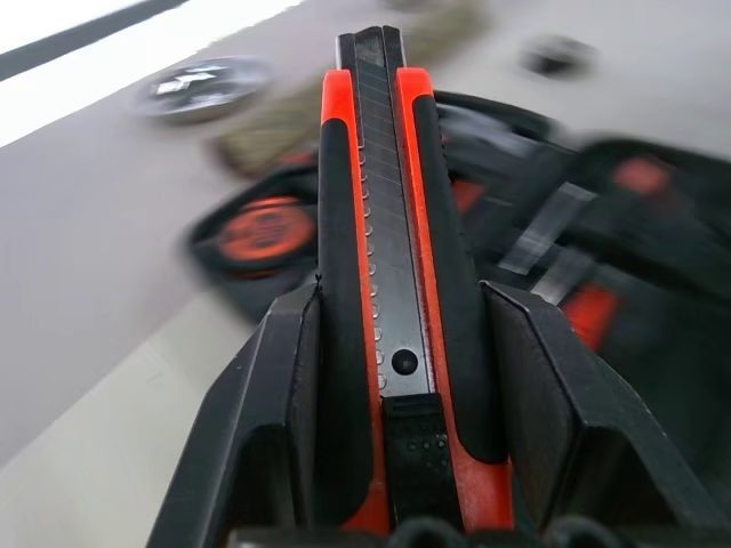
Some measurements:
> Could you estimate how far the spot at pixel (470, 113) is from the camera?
Roughly 13.2 inches
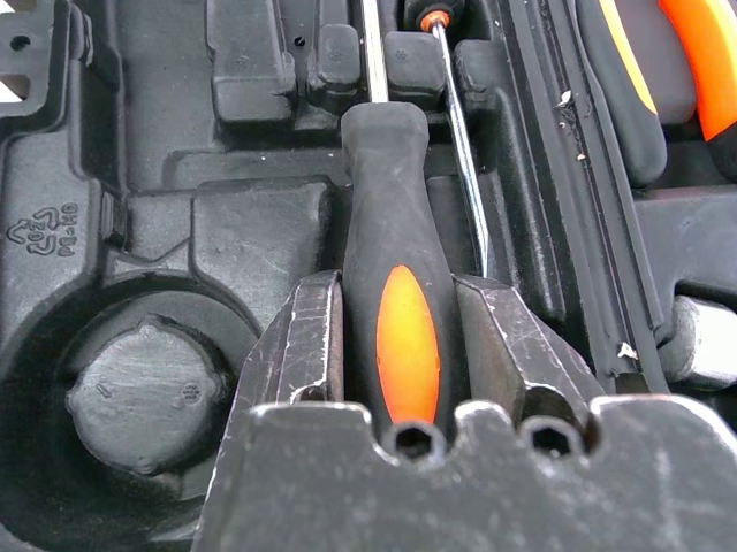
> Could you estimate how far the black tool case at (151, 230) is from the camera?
Roughly 4.3 inches
